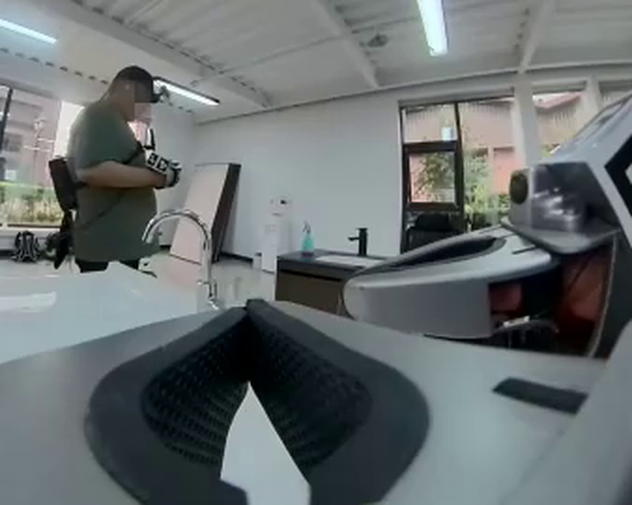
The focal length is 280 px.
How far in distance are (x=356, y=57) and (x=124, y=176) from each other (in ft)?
8.880

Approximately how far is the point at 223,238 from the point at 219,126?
6.940 feet

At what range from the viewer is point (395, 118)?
3.665 m

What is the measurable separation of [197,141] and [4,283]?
16.706 ft

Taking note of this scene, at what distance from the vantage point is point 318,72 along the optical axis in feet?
10.708

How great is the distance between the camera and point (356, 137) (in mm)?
3895

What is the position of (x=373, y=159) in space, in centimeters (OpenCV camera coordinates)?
(83.4, -125.1, 387.6)

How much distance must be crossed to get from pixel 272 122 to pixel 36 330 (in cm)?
448.0

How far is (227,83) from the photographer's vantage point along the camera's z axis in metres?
3.267

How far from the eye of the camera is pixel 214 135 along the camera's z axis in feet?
15.346

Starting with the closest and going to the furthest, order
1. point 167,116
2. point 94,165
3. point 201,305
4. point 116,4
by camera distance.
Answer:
point 201,305 → point 94,165 → point 116,4 → point 167,116

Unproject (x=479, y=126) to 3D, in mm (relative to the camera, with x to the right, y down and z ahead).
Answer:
(2248, -1508, 3413)

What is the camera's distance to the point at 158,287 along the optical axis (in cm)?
72.7

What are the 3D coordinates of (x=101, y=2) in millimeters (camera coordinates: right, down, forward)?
(-1857, -2176, 1379)

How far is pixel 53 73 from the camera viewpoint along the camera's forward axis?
2318 mm

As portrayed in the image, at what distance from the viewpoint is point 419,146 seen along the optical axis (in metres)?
3.732

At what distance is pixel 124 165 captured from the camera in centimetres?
92.7

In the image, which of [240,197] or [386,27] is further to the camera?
[240,197]

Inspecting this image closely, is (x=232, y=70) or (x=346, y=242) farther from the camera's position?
(x=346, y=242)

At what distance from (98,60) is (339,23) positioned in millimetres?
3154

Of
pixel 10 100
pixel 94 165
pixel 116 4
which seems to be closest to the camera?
pixel 94 165

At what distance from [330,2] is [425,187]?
2671 millimetres

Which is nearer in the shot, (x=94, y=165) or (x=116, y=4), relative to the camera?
(x=94, y=165)
